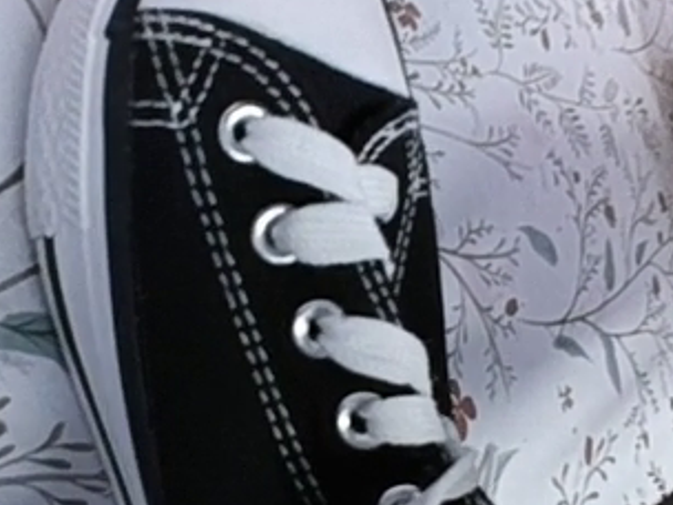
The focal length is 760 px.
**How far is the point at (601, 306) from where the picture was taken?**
291 mm

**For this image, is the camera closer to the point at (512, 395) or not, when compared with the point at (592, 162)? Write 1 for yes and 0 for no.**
1

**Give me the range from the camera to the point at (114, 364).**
109 mm

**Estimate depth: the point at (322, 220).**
119 mm

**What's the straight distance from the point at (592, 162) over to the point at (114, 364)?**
257 mm

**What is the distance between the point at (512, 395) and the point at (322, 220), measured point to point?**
135 mm

